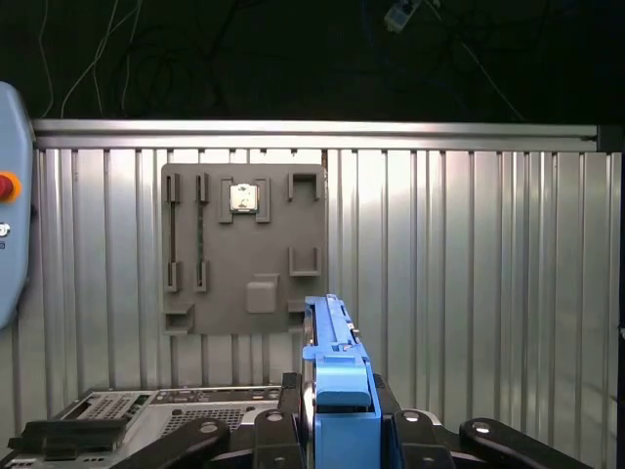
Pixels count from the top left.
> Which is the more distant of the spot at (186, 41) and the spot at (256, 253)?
spot at (186, 41)
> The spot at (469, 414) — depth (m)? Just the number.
0.53
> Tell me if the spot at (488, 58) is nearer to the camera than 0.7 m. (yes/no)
no
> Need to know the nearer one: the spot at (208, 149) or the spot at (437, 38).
spot at (208, 149)
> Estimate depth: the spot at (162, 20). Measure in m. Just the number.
1.28
